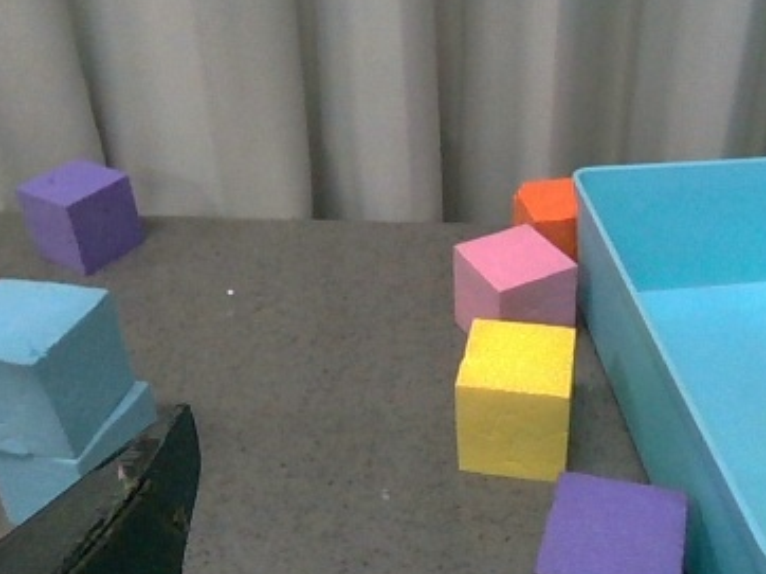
Right now, the yellow cube is 0.33 meters from the gripper tips.
